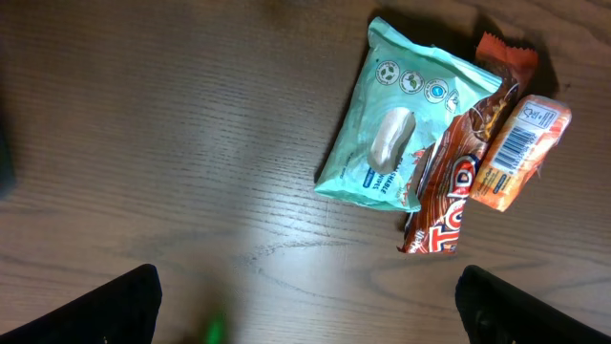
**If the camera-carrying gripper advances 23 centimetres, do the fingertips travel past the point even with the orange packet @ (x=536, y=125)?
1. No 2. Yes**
2

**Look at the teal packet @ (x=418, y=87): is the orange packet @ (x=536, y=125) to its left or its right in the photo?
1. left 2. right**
2

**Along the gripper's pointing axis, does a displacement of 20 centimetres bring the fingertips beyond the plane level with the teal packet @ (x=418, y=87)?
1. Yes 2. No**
1

